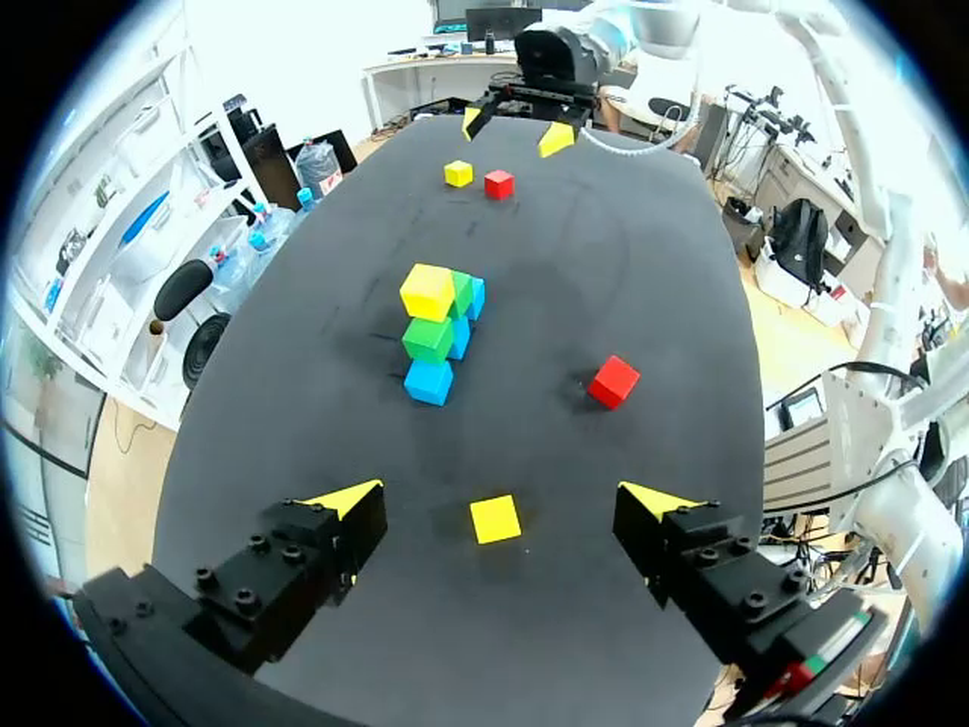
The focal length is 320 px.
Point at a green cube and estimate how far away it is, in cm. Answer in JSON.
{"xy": [429, 340], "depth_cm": 23.6}
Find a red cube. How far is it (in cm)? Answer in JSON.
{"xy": [616, 377], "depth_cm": 25.5}
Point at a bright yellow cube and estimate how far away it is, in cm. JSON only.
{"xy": [492, 515], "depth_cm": 20.9}
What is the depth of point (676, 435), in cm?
26.0
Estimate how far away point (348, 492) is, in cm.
9.0
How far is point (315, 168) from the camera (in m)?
1.43
